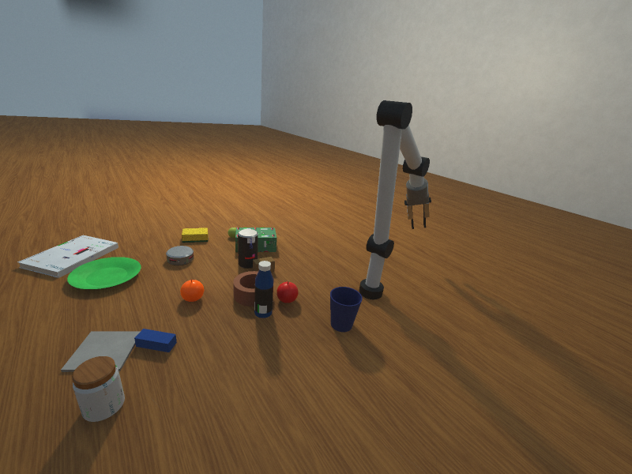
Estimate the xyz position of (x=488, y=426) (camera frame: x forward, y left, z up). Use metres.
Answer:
(0.594, -0.337, -0.370)

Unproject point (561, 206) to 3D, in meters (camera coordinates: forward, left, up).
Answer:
(2.147, -1.728, 0.214)

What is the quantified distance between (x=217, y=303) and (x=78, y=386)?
0.380 meters

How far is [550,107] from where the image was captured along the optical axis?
210.2cm

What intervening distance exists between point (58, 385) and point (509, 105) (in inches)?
113.98

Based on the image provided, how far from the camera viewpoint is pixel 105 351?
0.661 metres

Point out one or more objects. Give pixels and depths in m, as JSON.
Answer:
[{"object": "book", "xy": [68, 256], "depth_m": 0.964}, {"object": "tile", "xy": [103, 346], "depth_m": 0.674}, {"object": "sponge", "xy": [194, 235], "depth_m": 1.161}, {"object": "can", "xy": [179, 255], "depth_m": 1.005}]

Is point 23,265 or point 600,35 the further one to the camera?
point 600,35

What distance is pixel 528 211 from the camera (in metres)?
2.030

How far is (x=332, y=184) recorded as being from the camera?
2.177 m

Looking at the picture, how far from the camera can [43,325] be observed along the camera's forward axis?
28.41 inches

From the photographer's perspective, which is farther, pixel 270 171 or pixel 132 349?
pixel 270 171

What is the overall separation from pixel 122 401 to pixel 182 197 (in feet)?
4.079

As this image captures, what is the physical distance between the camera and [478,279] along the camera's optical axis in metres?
1.125

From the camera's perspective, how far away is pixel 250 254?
1.014 meters

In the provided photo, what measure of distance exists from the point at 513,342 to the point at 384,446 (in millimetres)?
511

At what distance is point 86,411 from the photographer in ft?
1.689

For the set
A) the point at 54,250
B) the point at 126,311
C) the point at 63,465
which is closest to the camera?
the point at 63,465
